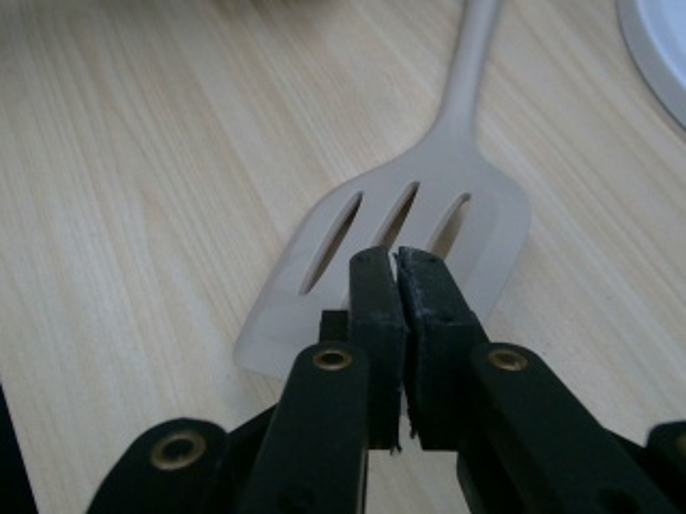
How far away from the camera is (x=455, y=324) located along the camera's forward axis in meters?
0.075

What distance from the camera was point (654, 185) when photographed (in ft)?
0.596

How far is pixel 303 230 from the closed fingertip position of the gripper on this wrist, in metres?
0.059

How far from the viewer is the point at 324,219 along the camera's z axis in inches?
6.35

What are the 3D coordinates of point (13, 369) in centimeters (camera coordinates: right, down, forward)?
(-11.2, 3.8, 15.8)

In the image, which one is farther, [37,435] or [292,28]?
[292,28]

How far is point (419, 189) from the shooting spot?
15.7 cm

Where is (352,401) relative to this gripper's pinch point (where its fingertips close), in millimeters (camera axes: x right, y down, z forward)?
(-9, 11, -50)

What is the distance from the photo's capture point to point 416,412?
7.8 cm

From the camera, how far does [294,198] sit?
17.9cm

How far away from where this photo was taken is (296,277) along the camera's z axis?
14.6 cm

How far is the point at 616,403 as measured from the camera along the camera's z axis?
0.154 metres

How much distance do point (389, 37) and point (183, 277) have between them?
13.6 cm

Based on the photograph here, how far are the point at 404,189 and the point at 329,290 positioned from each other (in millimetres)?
48

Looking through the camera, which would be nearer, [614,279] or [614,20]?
[614,279]

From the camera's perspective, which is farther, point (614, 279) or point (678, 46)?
point (678, 46)

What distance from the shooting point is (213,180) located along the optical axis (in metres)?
0.182

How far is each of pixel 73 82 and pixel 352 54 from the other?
0.392 ft

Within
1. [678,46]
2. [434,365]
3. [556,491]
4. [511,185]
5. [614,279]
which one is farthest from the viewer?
[678,46]

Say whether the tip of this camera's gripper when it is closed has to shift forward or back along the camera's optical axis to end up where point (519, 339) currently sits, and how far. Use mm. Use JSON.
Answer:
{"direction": "forward", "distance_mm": 49}

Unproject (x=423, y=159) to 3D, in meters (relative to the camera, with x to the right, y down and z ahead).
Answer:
(0.030, -0.036, 0.171)

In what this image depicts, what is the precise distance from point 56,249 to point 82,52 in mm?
92

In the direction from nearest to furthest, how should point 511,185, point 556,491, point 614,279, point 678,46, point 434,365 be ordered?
point 556,491 < point 434,365 < point 511,185 < point 614,279 < point 678,46

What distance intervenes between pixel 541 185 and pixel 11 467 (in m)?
0.211

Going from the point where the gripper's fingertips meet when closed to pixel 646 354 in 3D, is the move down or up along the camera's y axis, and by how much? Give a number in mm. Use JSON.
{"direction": "down", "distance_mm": 25}

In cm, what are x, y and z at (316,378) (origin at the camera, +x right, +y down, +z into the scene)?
(-0.4, 1.7, 6.7)

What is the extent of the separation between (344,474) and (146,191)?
158mm
